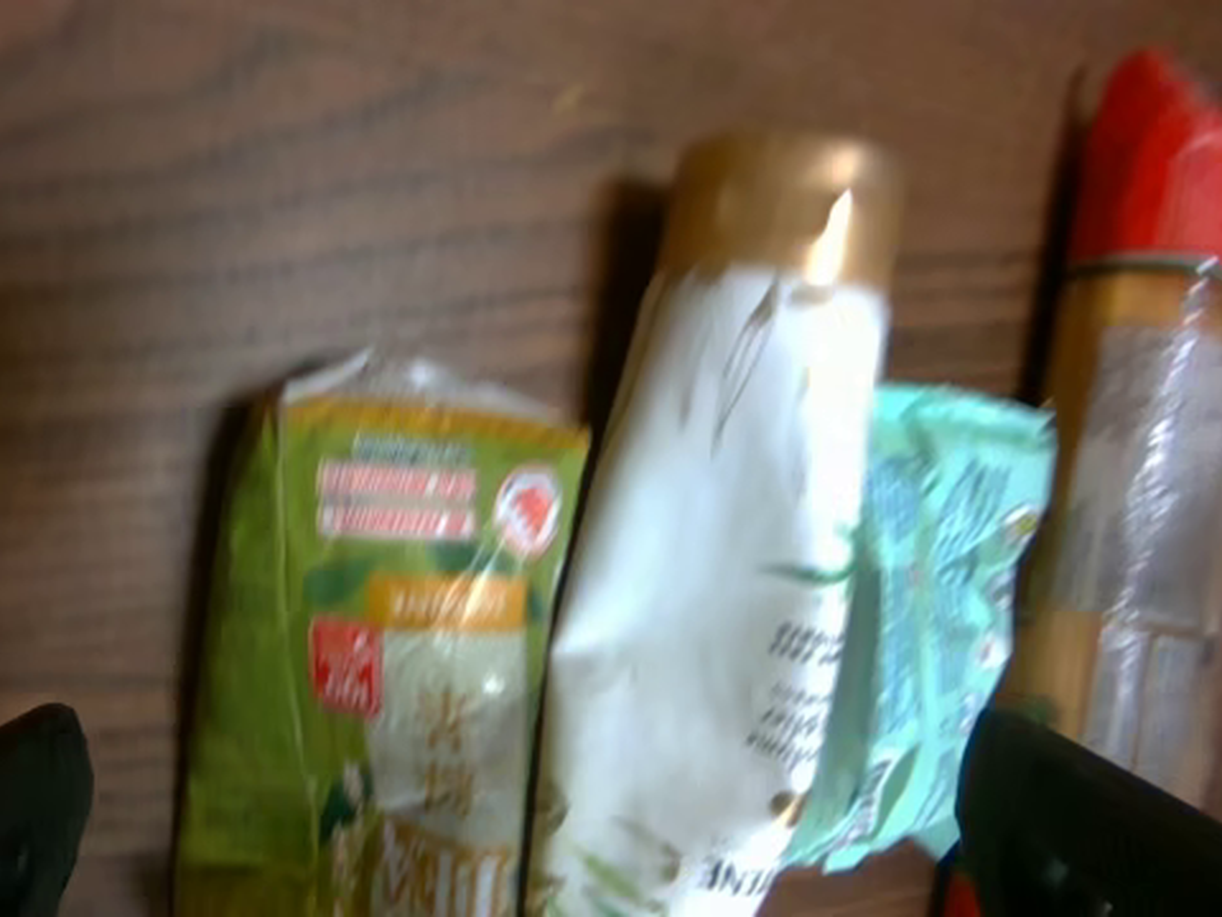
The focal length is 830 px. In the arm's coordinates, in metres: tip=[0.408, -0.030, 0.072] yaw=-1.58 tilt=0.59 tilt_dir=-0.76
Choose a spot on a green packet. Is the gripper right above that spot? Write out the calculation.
Green packet: pixel (408, 482)
Spot straight below the gripper: (407, 669)
Error right in the picture ≈ 0.001 m
Error up in the picture ≈ 0.029 m
Picture right, in the arm's axes = (cos(yaw), sin(yaw)) = (cos(-1.58), sin(-1.58)) = (-0.009, -1.000)
Picture up, in the arm's axes = (-sin(yaw), cos(yaw)) = (1.000, -0.009)
Move = error right · picture right + error up · picture up = 0.001 · (-0.009, -1.000) + 0.029 · (1.000, -0.009) = (0.029, -0.001) m
Target = tip + move = (0.408, -0.030) + (0.029, -0.001) = (0.437, -0.031) m
Length of the move = √(0.029² + (-0.001)²) = 0.029 m
Lined up (within 0.02 m)? 0.029 ≥ 0.02, so no
